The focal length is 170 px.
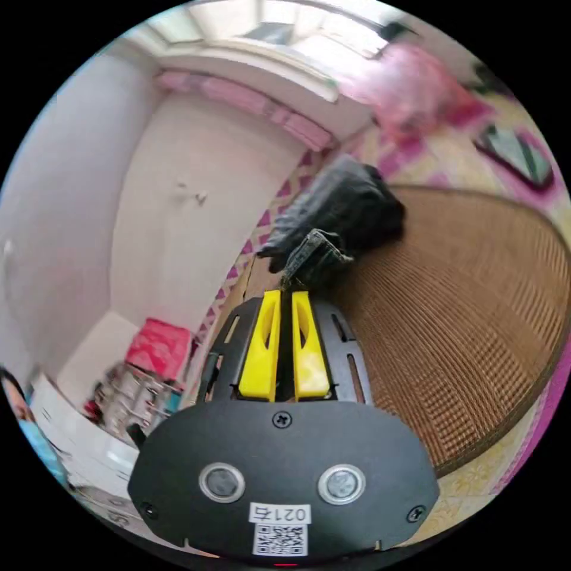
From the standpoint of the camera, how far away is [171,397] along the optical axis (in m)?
2.266

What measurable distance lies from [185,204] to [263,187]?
1.074m

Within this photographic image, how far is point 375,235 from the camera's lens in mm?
320

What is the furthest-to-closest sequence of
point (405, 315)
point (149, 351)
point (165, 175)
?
1. point (149, 351)
2. point (165, 175)
3. point (405, 315)

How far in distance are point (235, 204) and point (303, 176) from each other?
926mm

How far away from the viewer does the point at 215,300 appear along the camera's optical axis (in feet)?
8.624

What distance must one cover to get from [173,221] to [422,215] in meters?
2.661

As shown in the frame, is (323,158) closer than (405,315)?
No

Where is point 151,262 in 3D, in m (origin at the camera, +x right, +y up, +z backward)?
(-2.241, 0.460, -2.196)

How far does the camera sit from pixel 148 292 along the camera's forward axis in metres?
2.490

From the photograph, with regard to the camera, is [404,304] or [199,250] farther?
[199,250]

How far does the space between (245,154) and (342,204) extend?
6.731 ft

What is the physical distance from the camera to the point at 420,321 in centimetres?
18.7

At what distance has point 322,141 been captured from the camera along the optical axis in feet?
4.346

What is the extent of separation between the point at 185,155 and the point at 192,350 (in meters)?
3.360

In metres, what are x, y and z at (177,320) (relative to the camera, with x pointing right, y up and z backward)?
(-2.166, -0.589, -2.835)

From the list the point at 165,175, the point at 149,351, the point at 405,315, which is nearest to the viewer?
the point at 405,315

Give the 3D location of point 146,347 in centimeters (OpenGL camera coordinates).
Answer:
(-265.3, -107.0, -234.6)

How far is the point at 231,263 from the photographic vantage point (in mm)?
2330

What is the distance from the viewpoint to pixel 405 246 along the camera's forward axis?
0.267 meters

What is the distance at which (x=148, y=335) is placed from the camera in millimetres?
2527

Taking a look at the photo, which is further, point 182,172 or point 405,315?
point 182,172

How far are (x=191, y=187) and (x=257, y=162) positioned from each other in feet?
2.977
